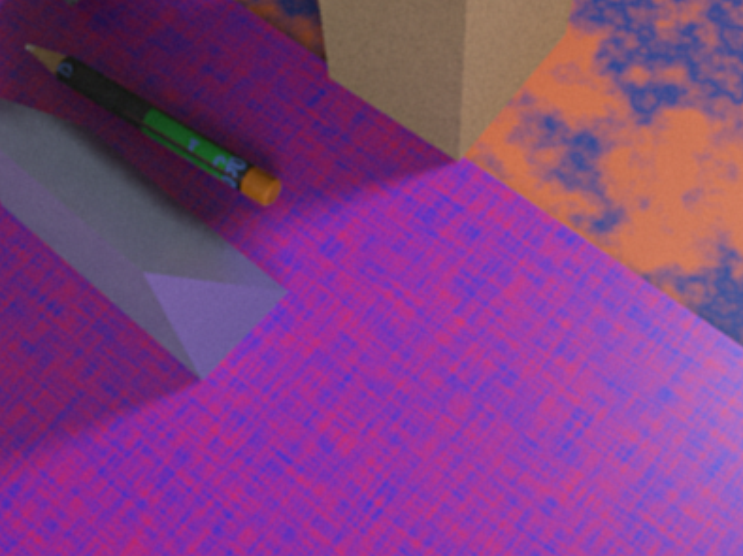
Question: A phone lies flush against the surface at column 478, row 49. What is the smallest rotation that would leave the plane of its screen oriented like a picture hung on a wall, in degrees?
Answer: 0

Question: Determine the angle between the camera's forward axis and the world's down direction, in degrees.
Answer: 23

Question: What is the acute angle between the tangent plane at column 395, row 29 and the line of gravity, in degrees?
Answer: 0

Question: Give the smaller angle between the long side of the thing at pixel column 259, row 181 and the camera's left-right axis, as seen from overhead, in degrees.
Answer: 34

